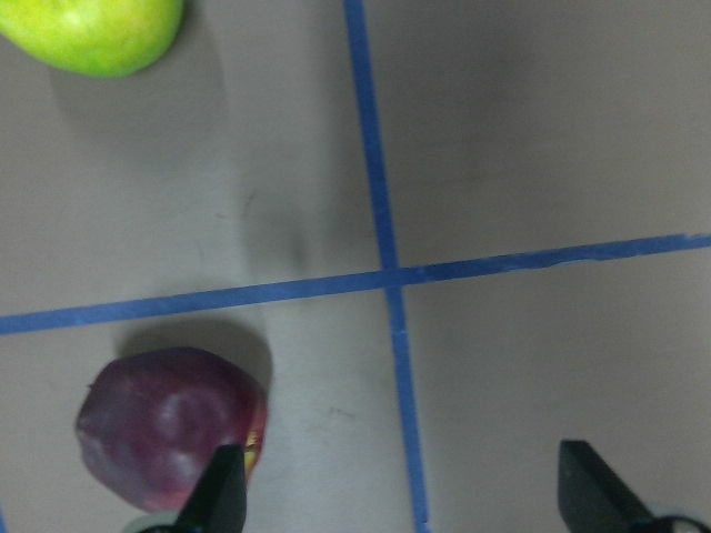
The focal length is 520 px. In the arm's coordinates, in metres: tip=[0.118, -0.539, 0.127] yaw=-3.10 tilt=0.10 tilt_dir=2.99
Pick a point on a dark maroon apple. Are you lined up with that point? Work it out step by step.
Dark maroon apple: at (159, 410)
Going straight down, the gripper lands at: (358, 340)
Error right in the image ≈ -0.093 m
Error up in the image ≈ -0.011 m
Image right, in the arm's axes = (cos(yaw), sin(yaw)) = (cos(-3.10), sin(-3.10)) = (-0.999, -0.042)
Image up, in the arm's axes = (-sin(yaw), cos(yaw)) = (0.042, -0.999)
Move = error right × image right + error up × image up = -0.093 × (-0.999, -0.042) + (-0.011) × (0.042, -0.999) = (0.092, 0.015) m
Target = tip + move = (0.118, -0.539) + (0.092, 0.015) = (0.210, -0.524) m
Length of the move = √(0.092² + 0.015²) = 0.093 m
Lined up (within 0.02 m)? 0.093 ≥ 0.02, so no
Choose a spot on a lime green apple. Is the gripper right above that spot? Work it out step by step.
Lime green apple: at (92, 38)
Going straight down, the gripper lands at: (358, 340)
Error right in the image ≈ -0.107 m
Error up in the image ≈ 0.144 m
Image right, in the arm's axes = (cos(yaw), sin(yaw)) = (cos(-3.10), sin(-3.10)) = (-0.999, -0.042)
Image up, in the arm's axes = (-sin(yaw), cos(yaw)) = (0.042, -0.999)
Move = error right × image right + error up × image up = -0.107 × (-0.999, -0.042) + 0.144 × (0.042, -0.999) = (0.113, -0.139) m
Target = tip + move = (0.118, -0.539) + (0.113, -0.139) = (0.231, -0.678) m
Length of the move = √(0.113² + (-0.139)²) = 0.179 m
Lined up (within 0.02 m)? 0.179 ≥ 0.02, so no
